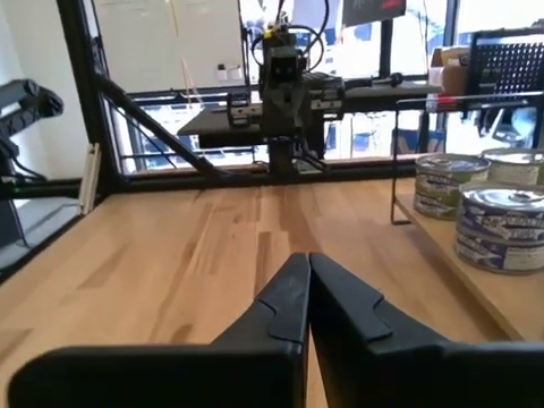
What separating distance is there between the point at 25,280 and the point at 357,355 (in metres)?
0.519

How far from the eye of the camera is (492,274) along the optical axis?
0.336 metres

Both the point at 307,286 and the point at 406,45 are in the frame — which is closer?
the point at 307,286

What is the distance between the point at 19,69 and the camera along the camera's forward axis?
3091mm

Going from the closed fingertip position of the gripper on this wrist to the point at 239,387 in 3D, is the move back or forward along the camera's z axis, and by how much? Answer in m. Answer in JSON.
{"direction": "back", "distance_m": 0.073}

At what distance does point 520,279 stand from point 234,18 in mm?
3446

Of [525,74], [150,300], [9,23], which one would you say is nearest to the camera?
[150,300]

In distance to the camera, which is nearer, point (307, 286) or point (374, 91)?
point (307, 286)

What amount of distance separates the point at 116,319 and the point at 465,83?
234.6 cm

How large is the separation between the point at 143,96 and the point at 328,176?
3126 millimetres

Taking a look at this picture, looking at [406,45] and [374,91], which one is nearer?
[374,91]

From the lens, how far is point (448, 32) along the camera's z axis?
3.335 meters

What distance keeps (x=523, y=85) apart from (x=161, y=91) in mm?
2840

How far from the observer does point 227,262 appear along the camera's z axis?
18.82 inches

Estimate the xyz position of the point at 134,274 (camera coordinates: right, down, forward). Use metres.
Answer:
(-0.171, 0.088, 0.461)

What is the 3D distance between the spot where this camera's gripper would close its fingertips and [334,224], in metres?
0.463

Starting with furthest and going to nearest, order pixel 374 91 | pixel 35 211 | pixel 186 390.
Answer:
pixel 374 91 → pixel 35 211 → pixel 186 390

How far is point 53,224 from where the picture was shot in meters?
0.619

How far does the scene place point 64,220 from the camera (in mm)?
633

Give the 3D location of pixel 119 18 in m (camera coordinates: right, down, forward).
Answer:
(-1.348, -1.639, 3.267)

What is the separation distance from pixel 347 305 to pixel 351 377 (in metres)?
0.013

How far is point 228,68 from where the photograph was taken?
11.094 ft

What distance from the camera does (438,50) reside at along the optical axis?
2.325 meters

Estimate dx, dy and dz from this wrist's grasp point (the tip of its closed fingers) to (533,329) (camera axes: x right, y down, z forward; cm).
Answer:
(18.2, 7.4, 15.9)

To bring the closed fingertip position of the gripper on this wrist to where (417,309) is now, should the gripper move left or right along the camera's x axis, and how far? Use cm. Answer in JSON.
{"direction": "right", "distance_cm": 13.4}

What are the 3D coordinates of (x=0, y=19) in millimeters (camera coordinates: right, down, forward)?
(-2132, -1446, 2910)

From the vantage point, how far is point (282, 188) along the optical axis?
2.437 feet
